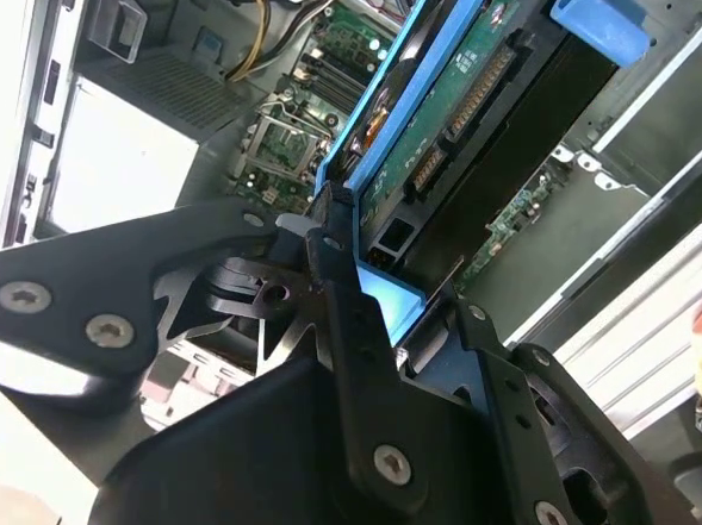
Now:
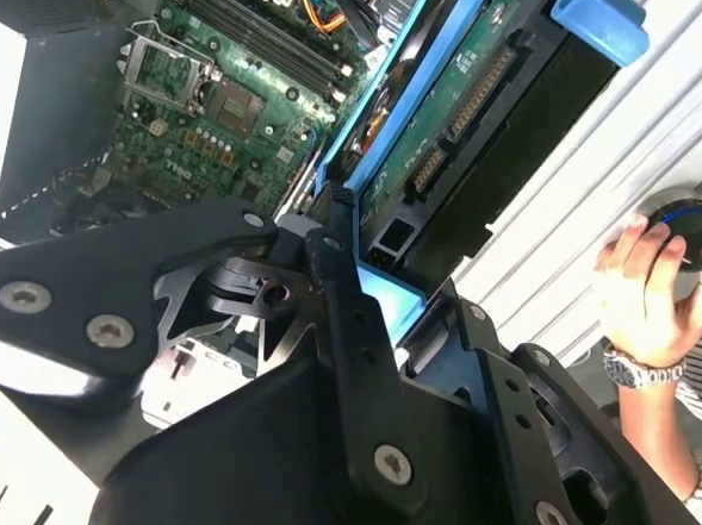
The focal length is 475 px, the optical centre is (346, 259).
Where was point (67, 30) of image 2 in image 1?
[220, 125]
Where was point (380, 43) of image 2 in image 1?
hidden
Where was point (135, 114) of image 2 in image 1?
[250, 184]
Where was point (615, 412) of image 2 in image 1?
[698, 462]
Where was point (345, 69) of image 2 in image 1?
hidden
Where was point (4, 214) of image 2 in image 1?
hidden
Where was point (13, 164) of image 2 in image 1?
hidden
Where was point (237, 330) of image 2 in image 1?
hidden
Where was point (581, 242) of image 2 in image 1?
[678, 302]
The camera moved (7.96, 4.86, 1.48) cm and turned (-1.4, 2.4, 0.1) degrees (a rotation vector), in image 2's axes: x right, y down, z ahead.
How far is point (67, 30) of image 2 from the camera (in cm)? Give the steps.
In image 1: (220, 125)
Lens distortion: small
Without the rotation = (220, 125) rotated by (1.4, -2.4, -0.1) degrees = (197, 111)
Disparity in x = 197 - 67 = 130 px
Pixels from centre = 197 - 346 = -149 px
Depth = (focal length × move right - pixels from centre × move ahead) / disparity = (475 × 7.96 - (-149) × 1.48) / 130 = (3781 - (-220.52)) / 130 = 4001.52 / 130 = 30.8 cm
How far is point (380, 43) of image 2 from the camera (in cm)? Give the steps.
In image 1: hidden, so can't triangulate
Depth ≈ 31.6 cm
